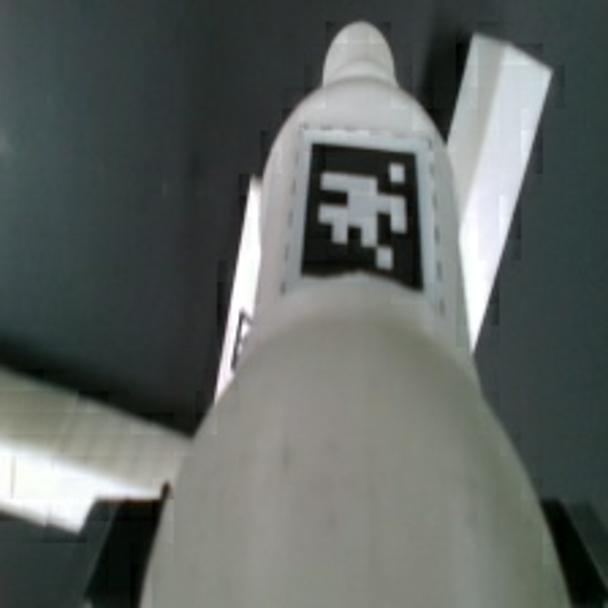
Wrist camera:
Query: What distance separates pixel 107,278 from the camera (inches)?
Result: 8.1 inches
Query: What's the depth of pixel 527,180 in this frame (inches)?
Result: 8.3 inches
Query: Checking: how far is pixel 96,99 from my camera right now (inches)?
Result: 7.3 inches
Query: From this vantage point, how far off is pixel 85,386 (inches)?
Result: 8.6 inches
Query: Depth reading at pixel 107,261 (inches)?
Result: 8.0 inches
